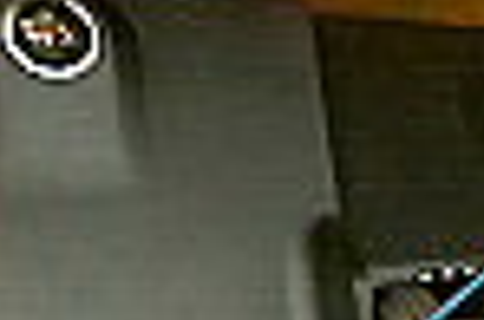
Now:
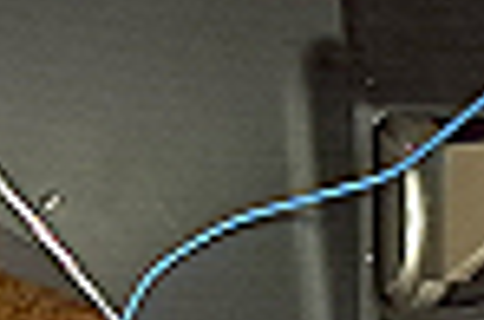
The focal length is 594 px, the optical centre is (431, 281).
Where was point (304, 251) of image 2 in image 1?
out of view
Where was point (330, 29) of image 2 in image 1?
[327, 206]
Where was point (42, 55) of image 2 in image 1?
[63, 266]
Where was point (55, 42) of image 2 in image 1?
[75, 253]
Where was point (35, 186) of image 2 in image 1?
out of view
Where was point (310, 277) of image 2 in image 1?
out of view
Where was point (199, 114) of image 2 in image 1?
[208, 301]
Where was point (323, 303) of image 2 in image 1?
out of view
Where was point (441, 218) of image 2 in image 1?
out of view
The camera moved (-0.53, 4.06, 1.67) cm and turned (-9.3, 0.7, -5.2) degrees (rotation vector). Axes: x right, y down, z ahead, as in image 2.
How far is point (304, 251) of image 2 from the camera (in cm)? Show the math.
Match in image 1: out of view, so can't triangulate
Depth by eye ≈ 38.1 cm
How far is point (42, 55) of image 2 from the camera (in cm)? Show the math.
Match in image 1: (63, 266)
Lens distortion: small
Without the rotation = (63, 266) rotated by (9.3, -0.7, 5.2) degrees = (52, 133)
Parallax in y = 133 - 55 = 78 px
Pixels from centre = 133 - 281 = -148 px
Depth = (focal length * move down - pixels from centre * move ahead) / parallax = (594 * 4.06 - (-148) * 1.67) / 78 = (2411.64 - (-247.16)) / 78 = 2658.8 / 78 = 34.1 cm
